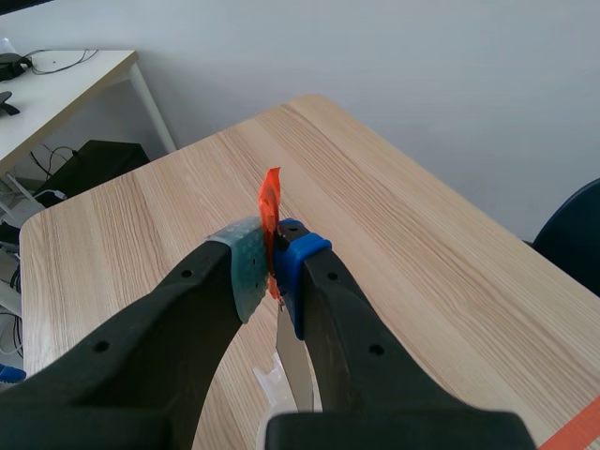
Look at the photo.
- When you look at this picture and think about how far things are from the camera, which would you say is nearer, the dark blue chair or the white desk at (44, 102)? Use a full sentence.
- Between the dark blue chair and the white desk at (44, 102), the one more in the foreground is the dark blue chair.
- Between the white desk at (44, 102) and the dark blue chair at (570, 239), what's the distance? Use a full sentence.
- The real-world distance between the white desk at (44, 102) and the dark blue chair at (570, 239) is approximately 113.8 cm.
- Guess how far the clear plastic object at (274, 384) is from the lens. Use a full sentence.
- The depth at the clear plastic object at (274, 384) is 31.6 cm.
